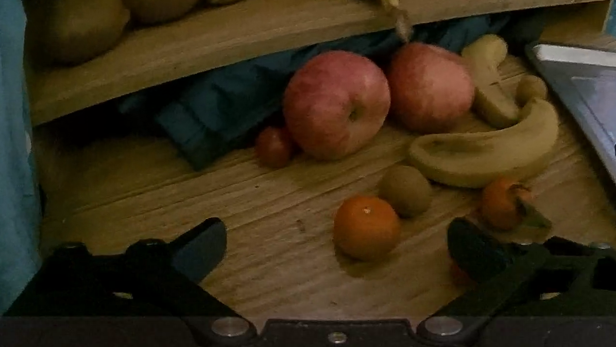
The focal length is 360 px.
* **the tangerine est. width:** 3.3 centimeters
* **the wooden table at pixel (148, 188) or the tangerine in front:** the tangerine
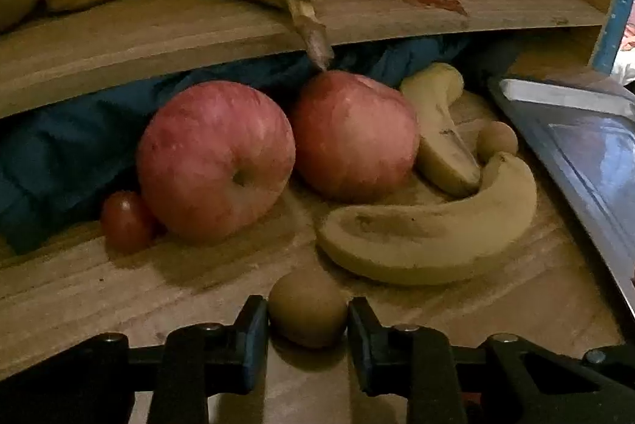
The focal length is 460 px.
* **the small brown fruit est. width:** 2.6 centimeters
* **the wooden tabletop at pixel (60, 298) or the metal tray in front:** the wooden tabletop
